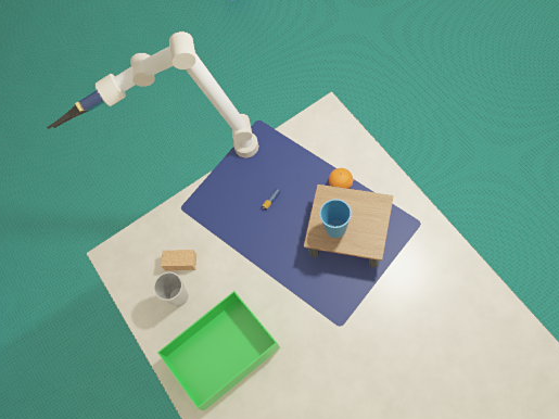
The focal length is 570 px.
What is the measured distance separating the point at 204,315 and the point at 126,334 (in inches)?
41.49

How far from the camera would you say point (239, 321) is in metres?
1.49

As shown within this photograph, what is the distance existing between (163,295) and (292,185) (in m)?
0.48

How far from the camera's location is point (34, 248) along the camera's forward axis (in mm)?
2573

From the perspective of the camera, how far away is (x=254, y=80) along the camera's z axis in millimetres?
2814

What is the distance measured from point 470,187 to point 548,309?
0.58m

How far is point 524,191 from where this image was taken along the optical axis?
243.6 centimetres

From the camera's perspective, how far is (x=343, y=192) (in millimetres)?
1521

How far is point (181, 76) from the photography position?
113.15 inches

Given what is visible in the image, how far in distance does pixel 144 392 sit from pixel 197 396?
930mm

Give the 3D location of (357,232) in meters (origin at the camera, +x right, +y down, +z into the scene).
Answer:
(0.198, 0.060, 1.470)

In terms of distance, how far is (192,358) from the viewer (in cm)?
146.4

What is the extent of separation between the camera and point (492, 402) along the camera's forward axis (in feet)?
4.44

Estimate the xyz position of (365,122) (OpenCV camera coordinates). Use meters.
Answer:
(0.386, -0.392, 2.654)

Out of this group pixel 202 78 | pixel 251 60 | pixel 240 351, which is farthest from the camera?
pixel 251 60

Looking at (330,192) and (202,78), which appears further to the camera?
(330,192)
